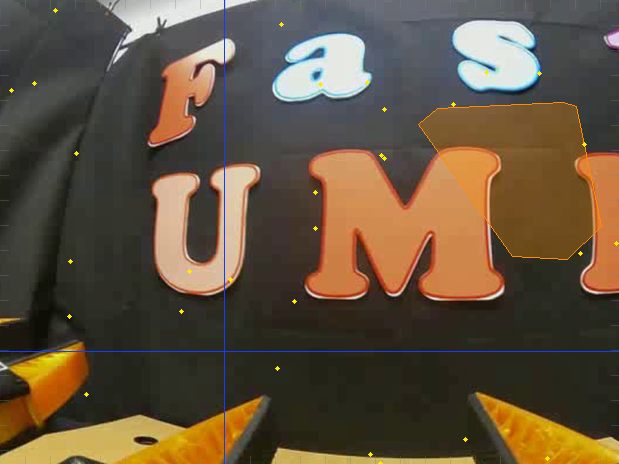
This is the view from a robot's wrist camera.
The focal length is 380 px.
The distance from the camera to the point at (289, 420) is 62.3 centimeters.
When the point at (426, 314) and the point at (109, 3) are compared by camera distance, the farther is the point at (109, 3).
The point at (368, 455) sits 56.6 centimeters from the camera.
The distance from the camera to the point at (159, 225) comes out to 78.5 centimeters.
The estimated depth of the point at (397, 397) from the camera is 56.2 centimeters.
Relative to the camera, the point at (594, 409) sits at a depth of 43.6 centimeters.
